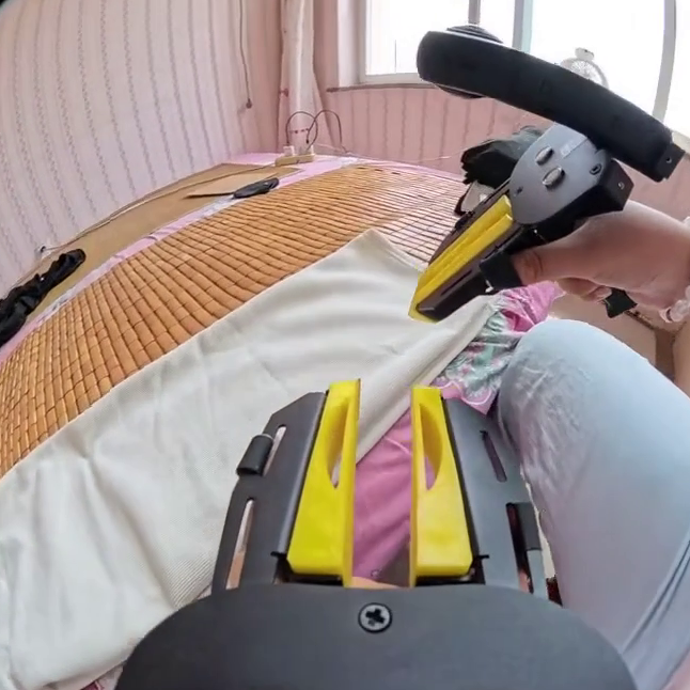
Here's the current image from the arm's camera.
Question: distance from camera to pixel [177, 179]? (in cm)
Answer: 175.0cm

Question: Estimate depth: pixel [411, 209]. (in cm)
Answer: 82.8cm

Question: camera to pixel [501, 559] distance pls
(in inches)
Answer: 2.0in

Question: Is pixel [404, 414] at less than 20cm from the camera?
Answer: no

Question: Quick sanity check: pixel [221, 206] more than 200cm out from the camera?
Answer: no

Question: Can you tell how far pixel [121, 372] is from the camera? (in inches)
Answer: 18.3in

